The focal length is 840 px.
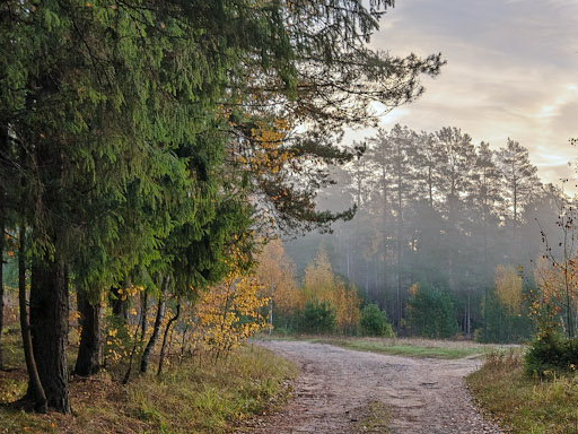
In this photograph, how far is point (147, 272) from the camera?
14.3m

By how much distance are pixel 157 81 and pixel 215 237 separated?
6.00 metres

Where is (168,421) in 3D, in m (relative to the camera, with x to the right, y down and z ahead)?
(-1.73, 3.12, 13.54)

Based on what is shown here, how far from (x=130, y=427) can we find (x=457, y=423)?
5896mm

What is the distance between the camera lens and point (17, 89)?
10.3 metres

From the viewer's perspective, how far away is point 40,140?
10.9m

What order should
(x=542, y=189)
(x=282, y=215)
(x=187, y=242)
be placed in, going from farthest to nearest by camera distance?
1. (x=542, y=189)
2. (x=282, y=215)
3. (x=187, y=242)

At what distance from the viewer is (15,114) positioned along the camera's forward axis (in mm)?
10256

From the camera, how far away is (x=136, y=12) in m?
9.42

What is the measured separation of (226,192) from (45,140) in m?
5.52

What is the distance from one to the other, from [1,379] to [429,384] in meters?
11.3

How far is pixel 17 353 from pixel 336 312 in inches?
1349

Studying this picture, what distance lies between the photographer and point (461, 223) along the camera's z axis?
65.9 metres

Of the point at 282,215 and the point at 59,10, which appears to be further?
the point at 282,215

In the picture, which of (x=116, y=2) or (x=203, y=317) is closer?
(x=116, y=2)

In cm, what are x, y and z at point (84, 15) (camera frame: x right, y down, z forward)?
(-206, -212, 953)

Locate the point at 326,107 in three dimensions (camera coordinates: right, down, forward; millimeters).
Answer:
(886, -2305, 18094)

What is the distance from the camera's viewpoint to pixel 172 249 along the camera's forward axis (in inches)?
605

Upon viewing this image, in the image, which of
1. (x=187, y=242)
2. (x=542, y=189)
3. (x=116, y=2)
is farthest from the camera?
(x=542, y=189)

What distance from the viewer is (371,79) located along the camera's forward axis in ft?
56.8

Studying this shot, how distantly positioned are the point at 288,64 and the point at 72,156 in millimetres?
3076

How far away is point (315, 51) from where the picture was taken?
8.88 m

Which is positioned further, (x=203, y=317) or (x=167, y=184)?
(x=203, y=317)
